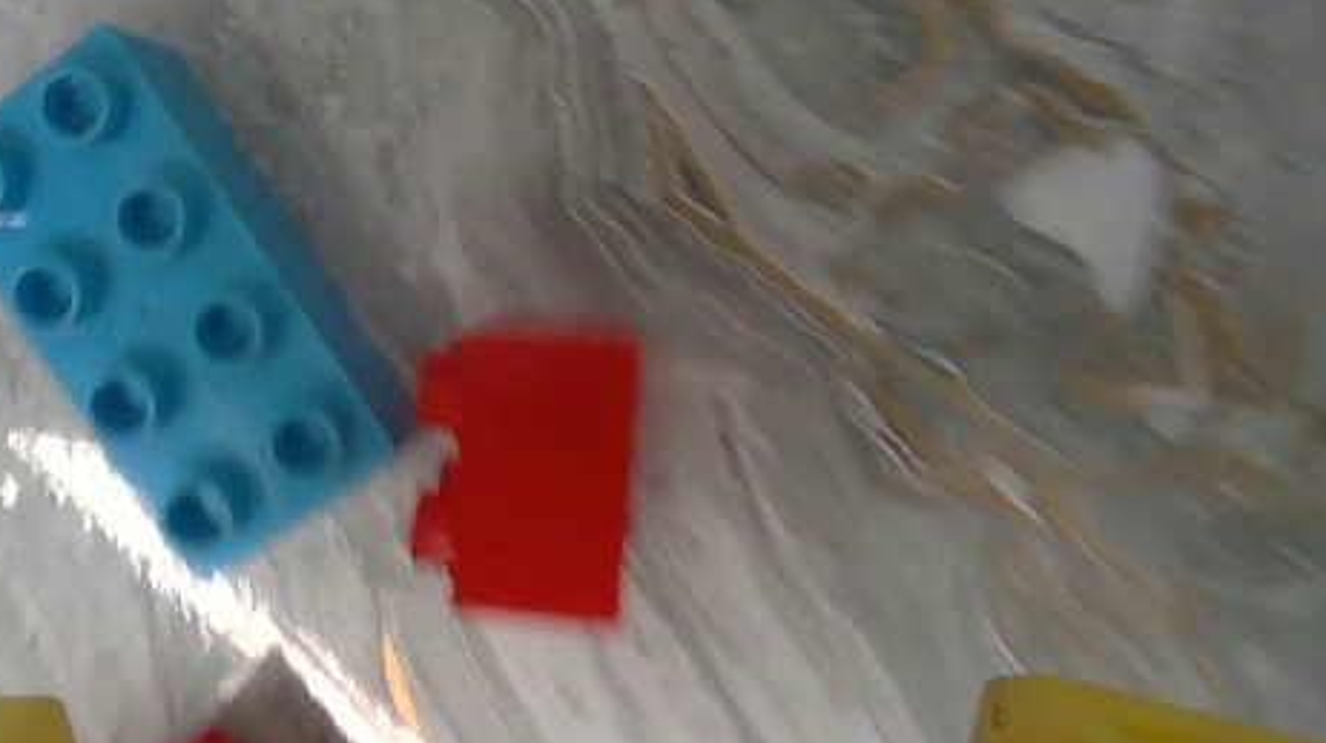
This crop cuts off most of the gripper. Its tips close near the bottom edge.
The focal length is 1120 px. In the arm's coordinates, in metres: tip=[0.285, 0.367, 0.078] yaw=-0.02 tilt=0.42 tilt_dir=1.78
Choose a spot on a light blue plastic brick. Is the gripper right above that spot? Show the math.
Light blue plastic brick: at (153, 271)
Where the gripper would land: (550, 626)
Error right in the picture ≈ -0.048 m
Error up in the picture ≈ 0.040 m
Picture right, in the arm's axes = (cos(yaw), sin(yaw)) = (cos(-0.02), sin(-0.02)) = (1.000, -0.020)
Picture up, in the arm's axes = (-sin(yaw), cos(yaw)) = (0.020, 1.000)
Move = error right * picture right + error up * picture up = -0.048 * (1.000, -0.020) + 0.040 * (0.020, 1.000) = (-0.047, 0.041) m
New position = tip + move = (0.285, 0.367) + (-0.047, 0.041) = (0.238, 0.408) m
Length of the move = sqrt((-0.047)^2 + 0.041^2) = 0.062 m
Lined up (within 0.02 m)? 0.062 >= 0.02, so no
